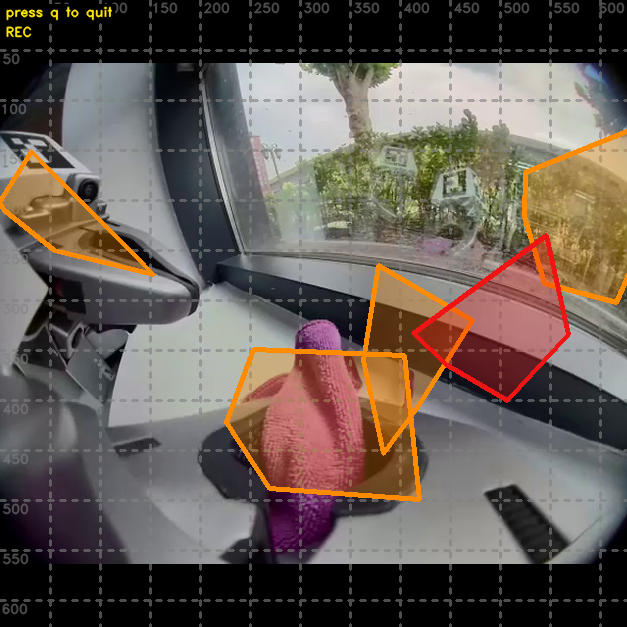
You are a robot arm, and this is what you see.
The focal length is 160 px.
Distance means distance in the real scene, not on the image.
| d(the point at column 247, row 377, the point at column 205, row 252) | 353 millimeters |
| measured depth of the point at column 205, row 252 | 343 millimeters |
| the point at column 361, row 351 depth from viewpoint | 143 millimeters |
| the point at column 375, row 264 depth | 170 millimeters |
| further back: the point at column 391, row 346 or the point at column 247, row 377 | the point at column 247, row 377 |
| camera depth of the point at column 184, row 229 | 291 millimeters |
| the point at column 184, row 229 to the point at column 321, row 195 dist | 322 millimeters |
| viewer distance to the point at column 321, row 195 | 198 millimeters |
